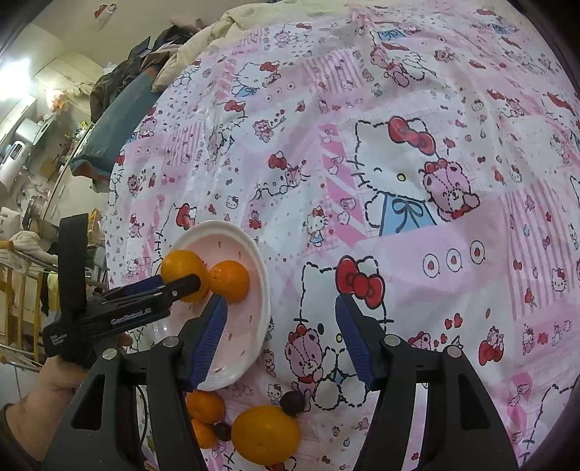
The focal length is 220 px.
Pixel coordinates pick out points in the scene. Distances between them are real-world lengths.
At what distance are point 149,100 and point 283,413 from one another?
81.4 cm

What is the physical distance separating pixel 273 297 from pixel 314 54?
0.369m

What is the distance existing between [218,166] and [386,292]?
0.879 feet

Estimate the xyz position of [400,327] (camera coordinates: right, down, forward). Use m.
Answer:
(0.090, 0.065, 0.142)

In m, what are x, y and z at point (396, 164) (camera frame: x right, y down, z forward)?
(0.110, -0.073, 0.184)

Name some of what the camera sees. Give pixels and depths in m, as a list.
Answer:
- bed (453,152): 0.151 m

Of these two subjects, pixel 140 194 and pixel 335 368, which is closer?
pixel 335 368

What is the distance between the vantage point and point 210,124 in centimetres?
36.1

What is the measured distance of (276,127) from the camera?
293 mm

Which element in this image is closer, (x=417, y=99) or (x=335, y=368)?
(x=335, y=368)

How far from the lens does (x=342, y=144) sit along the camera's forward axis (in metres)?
0.223

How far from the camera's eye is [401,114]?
0.617 feet

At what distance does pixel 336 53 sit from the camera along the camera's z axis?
0.840 feet

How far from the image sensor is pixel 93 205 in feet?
5.993

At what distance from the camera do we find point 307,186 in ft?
0.753

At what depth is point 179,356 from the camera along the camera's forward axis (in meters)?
0.071

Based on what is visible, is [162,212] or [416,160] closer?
[416,160]

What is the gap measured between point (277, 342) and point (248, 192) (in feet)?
0.581
